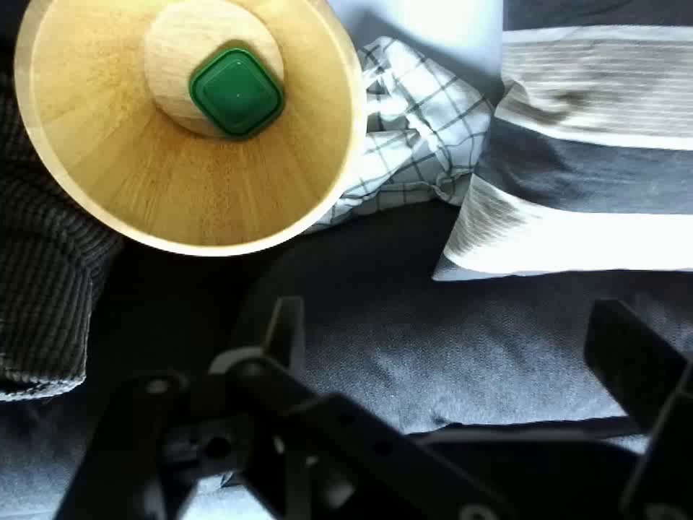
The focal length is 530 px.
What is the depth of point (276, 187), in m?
0.599
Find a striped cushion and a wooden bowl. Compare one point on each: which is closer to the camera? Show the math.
Striped cushion: at (644, 238), depth ≈ 52.3 cm
Wooden bowl: at (217, 188), depth ≈ 61.6 cm
Comparison: 52.3 < 61.6
Closer: striped cushion
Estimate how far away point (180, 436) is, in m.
0.105
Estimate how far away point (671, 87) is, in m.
0.444
